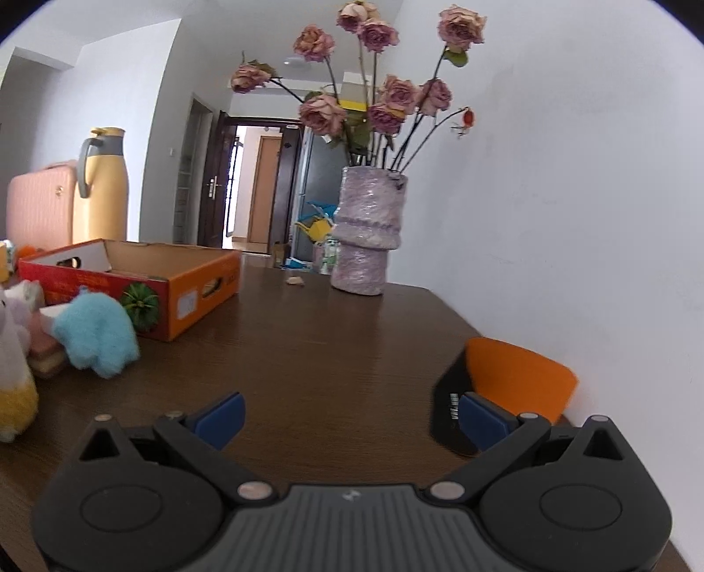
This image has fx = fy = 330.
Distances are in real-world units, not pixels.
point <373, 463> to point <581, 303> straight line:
280 millimetres
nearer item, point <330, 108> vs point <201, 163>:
point <330, 108>
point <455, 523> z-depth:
49 millimetres
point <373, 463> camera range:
211 millimetres
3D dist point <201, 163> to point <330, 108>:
4071 millimetres
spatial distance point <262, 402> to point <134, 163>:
3125 millimetres
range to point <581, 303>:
299 millimetres
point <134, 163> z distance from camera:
2258 millimetres
